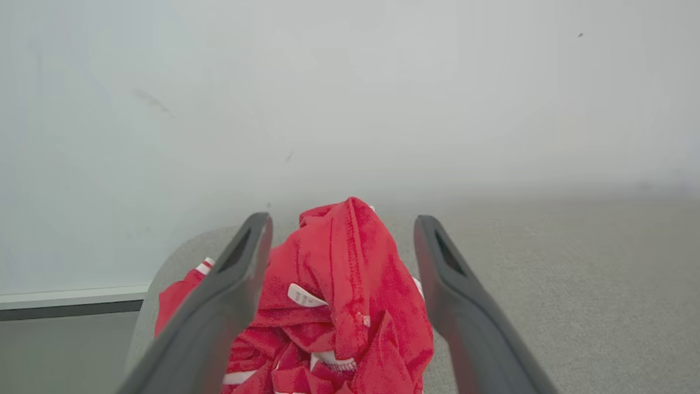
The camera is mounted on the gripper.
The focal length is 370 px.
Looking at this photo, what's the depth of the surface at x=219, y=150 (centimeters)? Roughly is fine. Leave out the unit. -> 46
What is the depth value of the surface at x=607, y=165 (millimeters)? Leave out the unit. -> 532
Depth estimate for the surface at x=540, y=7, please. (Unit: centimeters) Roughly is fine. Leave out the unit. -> 38
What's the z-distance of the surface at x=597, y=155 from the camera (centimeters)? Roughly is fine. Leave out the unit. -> 52
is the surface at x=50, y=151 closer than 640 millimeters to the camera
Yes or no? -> Yes
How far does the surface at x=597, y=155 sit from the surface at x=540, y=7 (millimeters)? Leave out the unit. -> 250
